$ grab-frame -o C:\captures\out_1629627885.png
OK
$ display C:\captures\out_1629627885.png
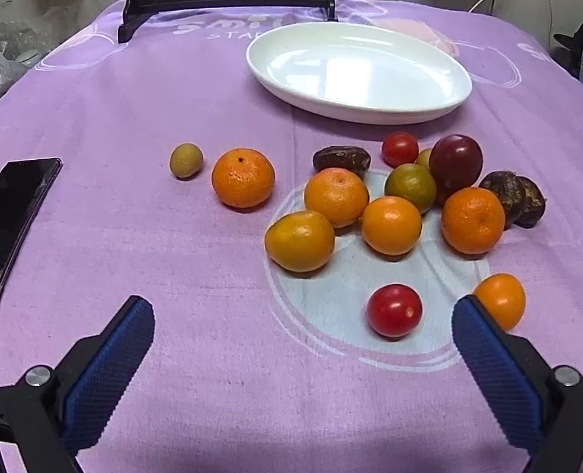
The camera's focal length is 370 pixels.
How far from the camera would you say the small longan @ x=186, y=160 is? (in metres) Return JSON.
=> {"estimate_m": 0.267}
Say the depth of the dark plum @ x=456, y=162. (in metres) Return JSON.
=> {"estimate_m": 0.225}
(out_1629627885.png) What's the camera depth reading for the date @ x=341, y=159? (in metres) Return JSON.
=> {"estimate_m": 0.253}
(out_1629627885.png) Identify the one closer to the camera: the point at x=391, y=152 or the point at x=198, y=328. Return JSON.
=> {"estimate": "point at x=198, y=328"}
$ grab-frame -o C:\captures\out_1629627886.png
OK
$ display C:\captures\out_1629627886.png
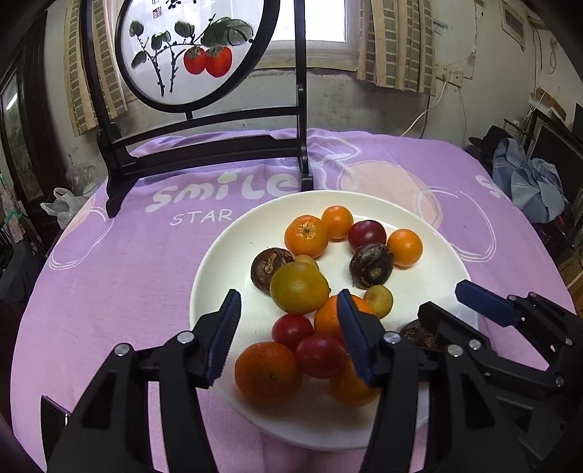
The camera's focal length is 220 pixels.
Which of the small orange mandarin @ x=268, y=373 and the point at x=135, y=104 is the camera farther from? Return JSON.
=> {"estimate": "point at x=135, y=104"}
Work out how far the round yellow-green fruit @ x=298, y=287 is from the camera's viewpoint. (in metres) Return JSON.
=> {"estimate_m": 0.143}
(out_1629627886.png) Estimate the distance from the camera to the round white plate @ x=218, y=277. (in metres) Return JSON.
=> {"estimate_m": 0.195}
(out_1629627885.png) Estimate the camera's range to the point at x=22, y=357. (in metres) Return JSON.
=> {"estimate_m": 0.172}
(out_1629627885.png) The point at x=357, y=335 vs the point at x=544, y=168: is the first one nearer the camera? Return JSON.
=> {"estimate": true}
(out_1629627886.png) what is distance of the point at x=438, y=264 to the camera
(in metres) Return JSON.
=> {"estimate_m": 0.199}
